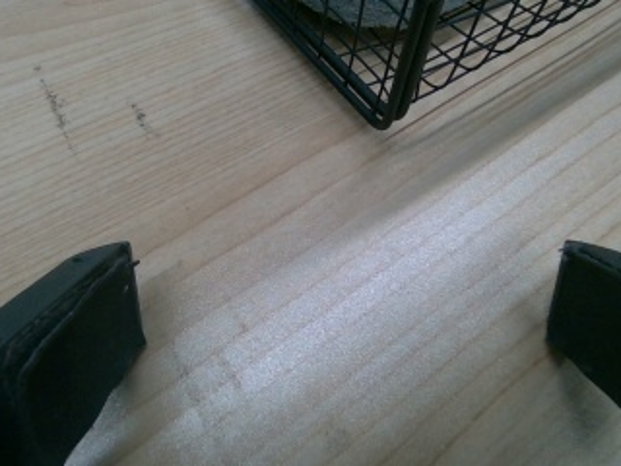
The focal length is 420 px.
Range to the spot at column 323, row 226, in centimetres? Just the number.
10.9
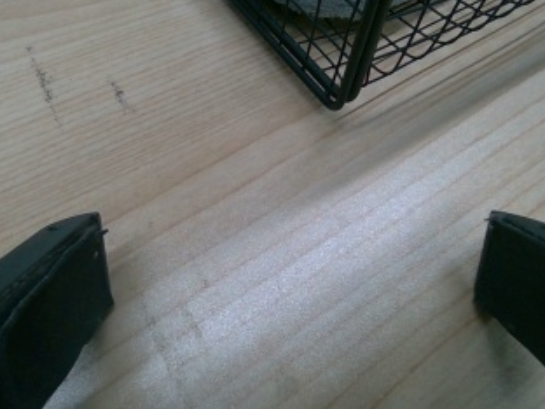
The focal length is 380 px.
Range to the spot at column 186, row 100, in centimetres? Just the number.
12.3
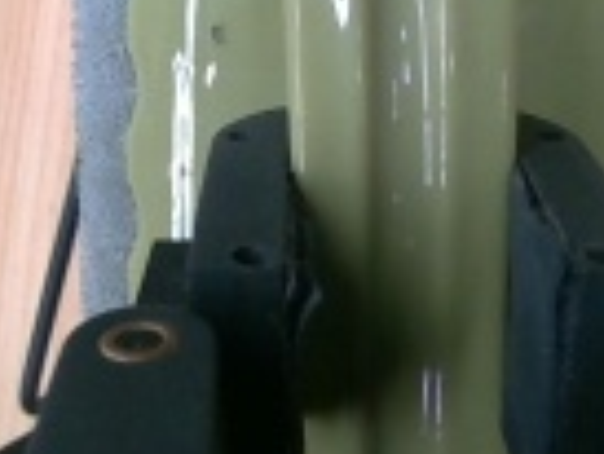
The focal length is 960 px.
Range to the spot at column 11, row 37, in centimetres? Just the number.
35.9
